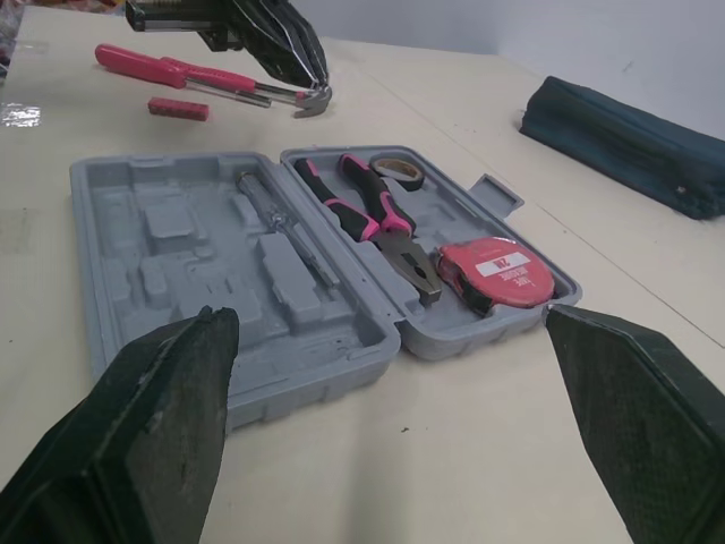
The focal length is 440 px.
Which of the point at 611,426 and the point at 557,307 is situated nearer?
the point at 611,426

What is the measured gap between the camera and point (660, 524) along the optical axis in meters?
0.064

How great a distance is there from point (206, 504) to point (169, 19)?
0.817 ft

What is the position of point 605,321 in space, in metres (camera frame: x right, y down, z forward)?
(0.044, 0.009, 0.079)

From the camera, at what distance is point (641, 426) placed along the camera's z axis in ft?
0.219

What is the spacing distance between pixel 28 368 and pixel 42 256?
76 millimetres

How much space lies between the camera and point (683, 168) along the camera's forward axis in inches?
17.51

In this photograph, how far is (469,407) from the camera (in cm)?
20.3

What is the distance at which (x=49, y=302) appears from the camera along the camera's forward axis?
0.203 metres

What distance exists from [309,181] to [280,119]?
5.94 inches

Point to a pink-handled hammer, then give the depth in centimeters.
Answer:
(215, 76), 44.9 centimeters

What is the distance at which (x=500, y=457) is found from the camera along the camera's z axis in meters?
0.187

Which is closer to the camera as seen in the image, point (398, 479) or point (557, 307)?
point (557, 307)

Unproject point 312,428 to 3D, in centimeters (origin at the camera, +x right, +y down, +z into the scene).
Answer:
(-2.1, 6.4, 18.0)

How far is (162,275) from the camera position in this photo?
21.0 cm

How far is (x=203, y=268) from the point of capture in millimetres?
228

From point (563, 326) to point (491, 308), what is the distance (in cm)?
14.9

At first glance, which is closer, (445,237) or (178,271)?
(178,271)
